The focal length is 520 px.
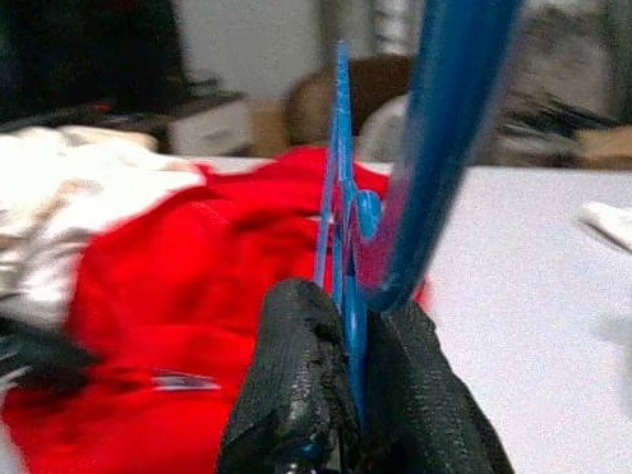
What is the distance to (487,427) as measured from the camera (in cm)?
6.5

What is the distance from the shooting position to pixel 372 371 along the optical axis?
2.91 inches

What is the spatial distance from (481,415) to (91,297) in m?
0.307

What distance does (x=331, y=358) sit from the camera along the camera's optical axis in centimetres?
7.0

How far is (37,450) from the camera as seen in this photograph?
261mm

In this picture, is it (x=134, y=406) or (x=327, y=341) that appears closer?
(x=327, y=341)

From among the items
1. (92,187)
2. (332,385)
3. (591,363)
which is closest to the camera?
(332,385)

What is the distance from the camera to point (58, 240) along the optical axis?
1.377 ft

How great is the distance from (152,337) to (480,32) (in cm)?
28.7

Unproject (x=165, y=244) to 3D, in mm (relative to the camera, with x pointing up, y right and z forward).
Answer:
(-5, -106, 363)

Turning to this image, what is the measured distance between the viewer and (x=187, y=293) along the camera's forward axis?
1.076 ft

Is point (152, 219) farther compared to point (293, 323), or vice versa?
point (152, 219)

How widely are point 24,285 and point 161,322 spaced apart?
16.8cm

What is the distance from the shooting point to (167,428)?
0.230 metres

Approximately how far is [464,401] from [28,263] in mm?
444

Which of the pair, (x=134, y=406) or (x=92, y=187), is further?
(x=92, y=187)

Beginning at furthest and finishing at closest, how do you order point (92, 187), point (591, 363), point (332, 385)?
point (92, 187), point (591, 363), point (332, 385)

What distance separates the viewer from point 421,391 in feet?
0.208

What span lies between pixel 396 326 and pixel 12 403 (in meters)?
0.291

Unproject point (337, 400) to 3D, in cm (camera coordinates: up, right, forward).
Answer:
(-2.0, 0.3, 6.3)

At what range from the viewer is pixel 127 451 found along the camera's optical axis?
8.91 inches

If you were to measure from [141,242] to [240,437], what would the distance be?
13.16 inches

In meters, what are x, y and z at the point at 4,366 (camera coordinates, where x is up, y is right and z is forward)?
(-0.066, -0.160, 0.259)
